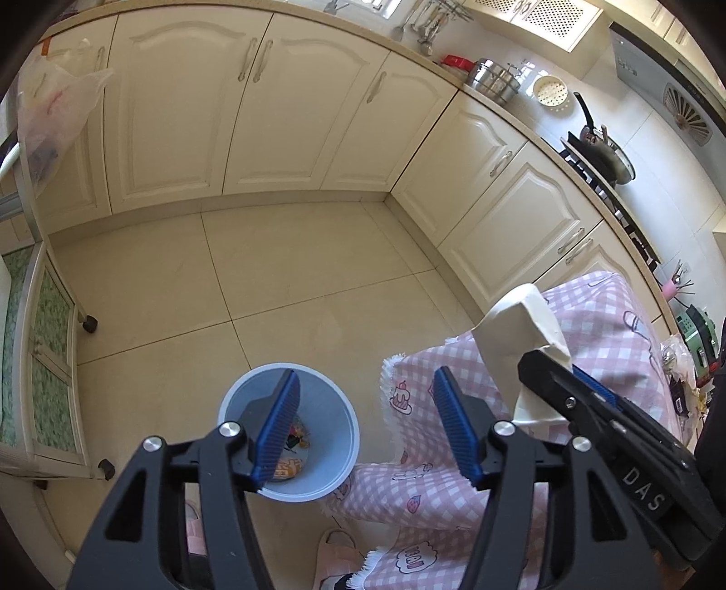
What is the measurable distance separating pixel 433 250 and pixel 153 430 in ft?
4.317

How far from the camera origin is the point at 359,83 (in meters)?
0.747

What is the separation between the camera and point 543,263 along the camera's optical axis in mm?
911

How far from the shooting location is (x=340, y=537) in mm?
520

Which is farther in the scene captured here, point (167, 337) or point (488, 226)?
point (488, 226)

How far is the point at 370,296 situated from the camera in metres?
1.047

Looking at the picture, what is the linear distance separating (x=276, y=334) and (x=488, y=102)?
1.215 m

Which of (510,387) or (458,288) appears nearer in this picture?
(510,387)

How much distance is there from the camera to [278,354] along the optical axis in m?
0.766

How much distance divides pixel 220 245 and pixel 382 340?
658 mm

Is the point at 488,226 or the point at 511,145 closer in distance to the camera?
the point at 511,145

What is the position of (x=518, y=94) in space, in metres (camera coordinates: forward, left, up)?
(1.125, -0.912, 1.243)

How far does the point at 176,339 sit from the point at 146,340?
0.095m

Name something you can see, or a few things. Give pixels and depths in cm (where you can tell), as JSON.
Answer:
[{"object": "wheeled cart", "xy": [45, 363]}, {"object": "pink checked cloth", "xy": [602, 326], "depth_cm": 20.0}, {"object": "pale blue trash bin", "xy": [333, 405], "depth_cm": 51.7}]

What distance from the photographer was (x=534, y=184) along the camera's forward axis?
852 mm

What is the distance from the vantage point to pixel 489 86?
105.6 centimetres

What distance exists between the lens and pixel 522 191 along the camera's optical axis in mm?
898

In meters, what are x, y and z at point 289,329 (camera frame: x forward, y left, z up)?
(0.827, 0.231, -0.079)
